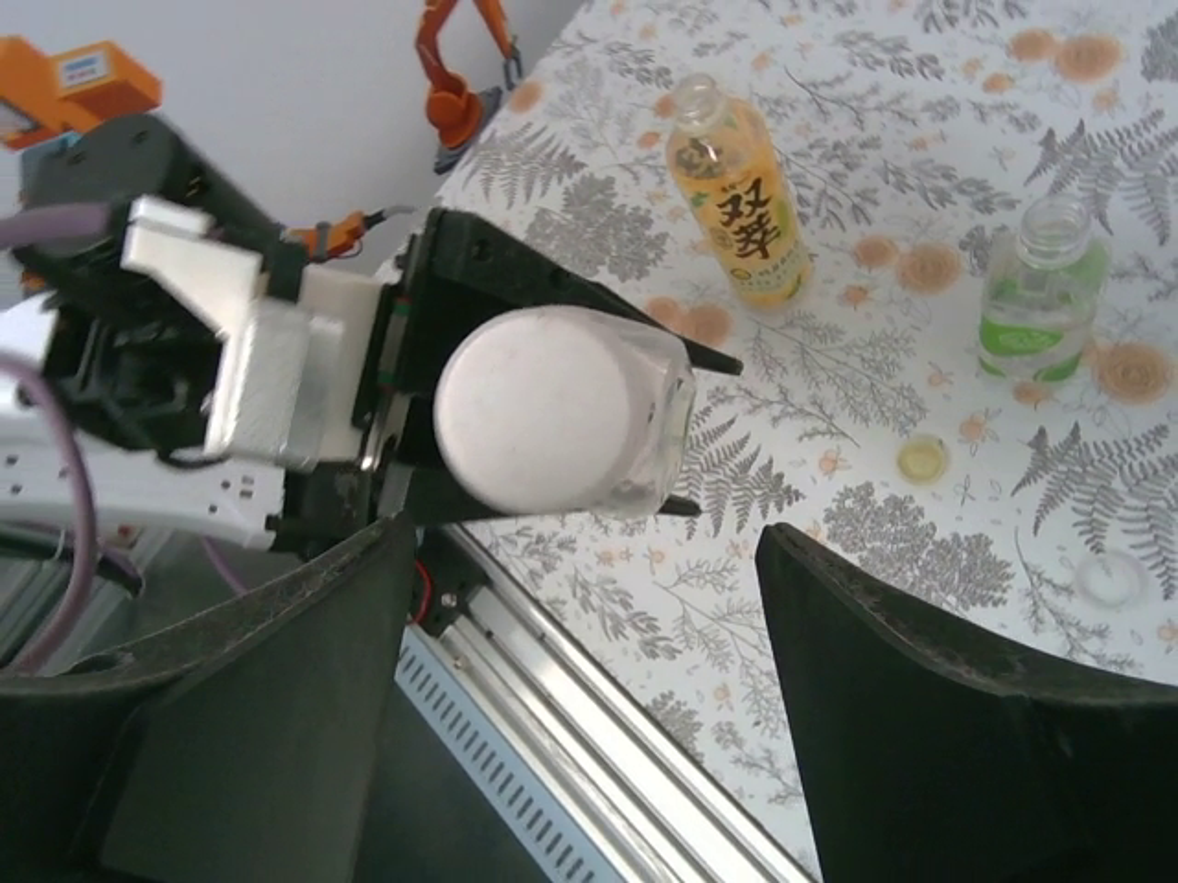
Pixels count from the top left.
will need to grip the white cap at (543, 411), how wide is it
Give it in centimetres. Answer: Approximately 4.1 centimetres
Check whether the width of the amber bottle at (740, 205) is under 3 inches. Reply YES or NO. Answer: YES
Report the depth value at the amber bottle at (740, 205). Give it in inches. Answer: Approximately 17.6 inches
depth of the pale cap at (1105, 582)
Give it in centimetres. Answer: Approximately 42.4 centimetres
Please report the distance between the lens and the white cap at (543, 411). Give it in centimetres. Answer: Approximately 13.5 centimetres
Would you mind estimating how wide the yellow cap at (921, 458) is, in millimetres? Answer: Approximately 32 millimetres
